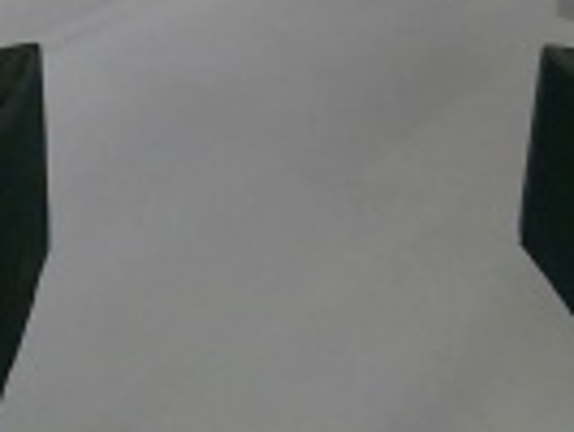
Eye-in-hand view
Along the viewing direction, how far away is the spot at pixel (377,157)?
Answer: Roughly 0.269m
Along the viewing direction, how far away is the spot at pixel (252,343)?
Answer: Roughly 0.224m
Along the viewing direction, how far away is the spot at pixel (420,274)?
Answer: Roughly 0.251m
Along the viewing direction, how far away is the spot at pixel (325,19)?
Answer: Roughly 0.295m
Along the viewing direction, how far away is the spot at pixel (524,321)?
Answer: Roughly 0.253m
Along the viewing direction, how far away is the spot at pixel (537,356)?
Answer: Roughly 0.248m
